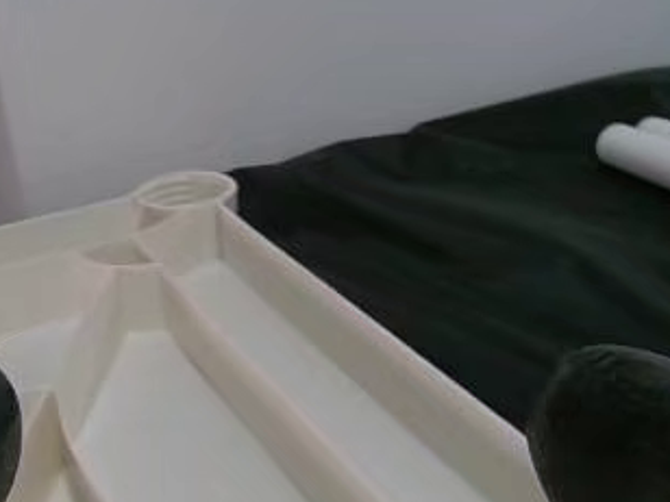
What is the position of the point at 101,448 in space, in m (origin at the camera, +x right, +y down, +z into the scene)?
(-0.081, 0.069, 0.295)

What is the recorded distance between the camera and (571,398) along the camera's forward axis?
0.097 meters

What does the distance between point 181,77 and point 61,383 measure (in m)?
0.232

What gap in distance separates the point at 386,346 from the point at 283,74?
0.801ft

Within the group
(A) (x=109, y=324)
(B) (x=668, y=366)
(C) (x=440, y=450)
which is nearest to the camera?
(B) (x=668, y=366)

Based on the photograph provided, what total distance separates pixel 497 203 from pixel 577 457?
0.400 meters

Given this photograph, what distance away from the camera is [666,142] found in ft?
1.773

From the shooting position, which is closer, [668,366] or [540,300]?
[668,366]

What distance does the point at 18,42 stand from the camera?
1.483 ft

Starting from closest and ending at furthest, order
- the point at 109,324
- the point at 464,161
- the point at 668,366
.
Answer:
the point at 668,366 < the point at 109,324 < the point at 464,161

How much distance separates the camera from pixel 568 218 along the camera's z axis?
0.473 metres

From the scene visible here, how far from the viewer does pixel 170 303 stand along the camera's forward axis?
37.9cm

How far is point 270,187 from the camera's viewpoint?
0.510 m

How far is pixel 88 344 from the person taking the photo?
13.85 inches

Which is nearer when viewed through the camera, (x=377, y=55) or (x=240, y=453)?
(x=240, y=453)

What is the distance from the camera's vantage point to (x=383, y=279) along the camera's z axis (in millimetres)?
418

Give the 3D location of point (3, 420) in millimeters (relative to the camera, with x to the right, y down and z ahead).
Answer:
(-36, 18, 89)

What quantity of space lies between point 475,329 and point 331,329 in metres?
0.062

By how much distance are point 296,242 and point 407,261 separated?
0.061 metres

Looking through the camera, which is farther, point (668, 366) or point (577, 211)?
point (577, 211)

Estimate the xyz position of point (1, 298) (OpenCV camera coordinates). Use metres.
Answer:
(-0.147, 0.020, 0.371)

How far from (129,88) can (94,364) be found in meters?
0.200

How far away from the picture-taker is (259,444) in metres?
0.309
